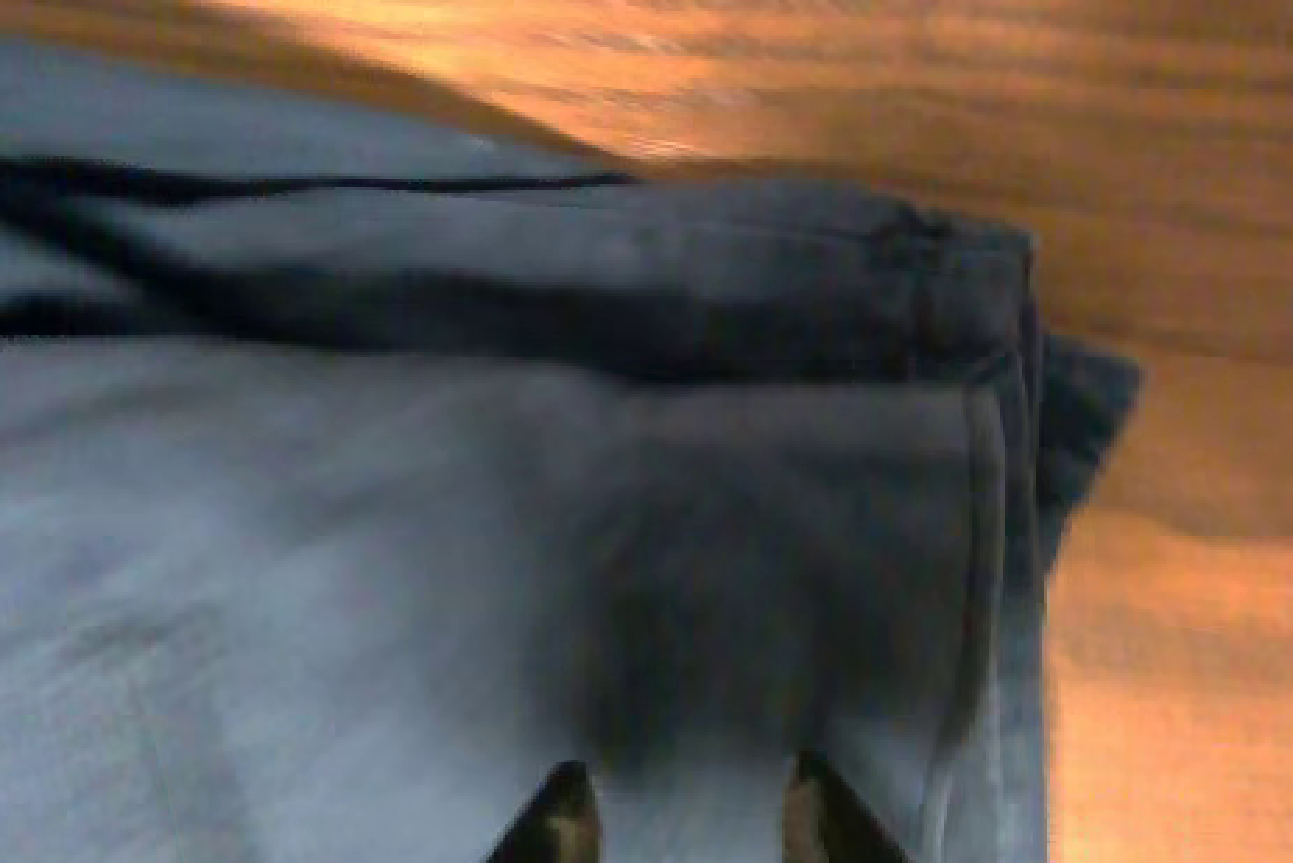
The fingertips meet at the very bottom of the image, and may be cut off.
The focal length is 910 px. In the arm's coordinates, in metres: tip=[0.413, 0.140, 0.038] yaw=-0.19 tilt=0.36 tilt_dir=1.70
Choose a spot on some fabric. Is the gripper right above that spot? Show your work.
Fabric: at (403, 465)
Spot straight below the gripper: (717, 708)
Error right in the picture ≈ -0.048 m
Error up in the picture ≈ 0.037 m
Picture right, in the arm's axes = (cos(yaw), sin(yaw)) = (cos(-0.19), sin(-0.19)) = (0.982, -0.189)
Picture up, in the arm's axes = (-sin(yaw), cos(yaw)) = (0.189, 0.982)
Move = error right · picture right + error up · picture up = -0.048 · (0.982, -0.189) + 0.037 · (0.189, 0.982) = (-0.040, 0.045) m
New position = tip + move = (0.413, 0.140) + (-0.040, 0.045) = (0.373, 0.185) m
Length of the move = √((-0.040)² + 0.045²) = 0.060 m
Lined up (within 0.02 m)? 0.060 ≥ 0.02, so no
